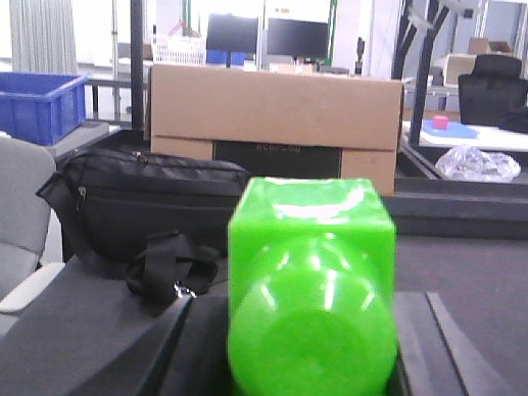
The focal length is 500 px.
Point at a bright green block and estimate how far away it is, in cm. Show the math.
Pixel: (312, 267)
Edges: (229, 314), (391, 314)
Size in the image = 391 - 229 = 162 px
Actual size ≈ 2.7 cm
Depth = focal length · actual size / size in the image = 500 · 2.7 / 162 = 8.3 cm
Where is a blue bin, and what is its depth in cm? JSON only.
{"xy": [31, 104], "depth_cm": 143.6}
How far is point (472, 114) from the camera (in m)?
3.158
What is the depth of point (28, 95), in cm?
142.9
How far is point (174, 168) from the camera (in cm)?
80.2
